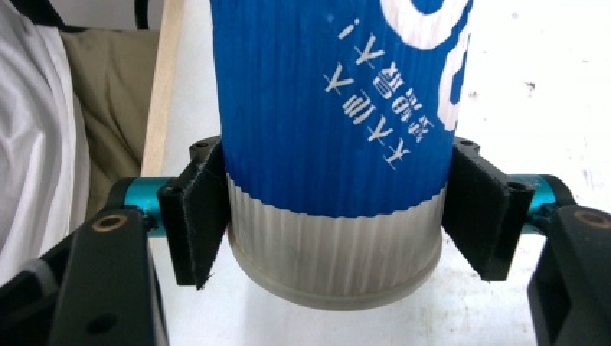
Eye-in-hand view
Need to know if the spot at pixel (463, 293) is further from the camera than the cup at (332, 108).
Answer: yes
Need to know if the spot at pixel (391, 281) is further from the camera than the spot at pixel (523, 267).
Answer: no
Need to know if the spot at pixel (56, 55) is further from the camera than the spot at pixel (84, 16).
Answer: no
Depth estimate for the spot at pixel (493, 162), please. [m] Round it. Digits only.
Answer: 0.22
Estimate, in the real 3D scene, the distance from the cup at (332, 108) to the spot at pixel (463, 293). [m] Round it. Digits only.
Answer: 0.19
